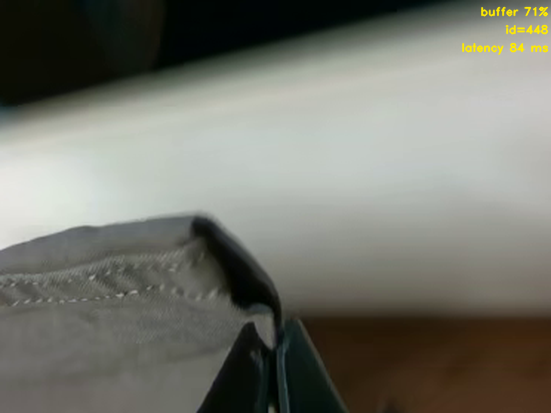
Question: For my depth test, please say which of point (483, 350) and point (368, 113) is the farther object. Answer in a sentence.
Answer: The farther one is point (483, 350).

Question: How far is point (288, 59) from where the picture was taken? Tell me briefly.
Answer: Roughly 46.6 centimetres.

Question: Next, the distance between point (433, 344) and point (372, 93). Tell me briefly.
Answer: Somewhere around 36.8 centimetres.

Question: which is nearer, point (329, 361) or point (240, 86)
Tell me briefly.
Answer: Closer: point (240, 86)

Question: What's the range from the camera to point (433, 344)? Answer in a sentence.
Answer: It's roughly 65.2 centimetres from the lens.

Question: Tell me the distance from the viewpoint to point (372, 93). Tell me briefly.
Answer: Approximately 46.3 centimetres.

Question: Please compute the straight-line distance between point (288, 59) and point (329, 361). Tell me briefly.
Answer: Around 42.6 centimetres, point to point.

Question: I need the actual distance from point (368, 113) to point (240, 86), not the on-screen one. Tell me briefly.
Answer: approx 13.4 centimetres

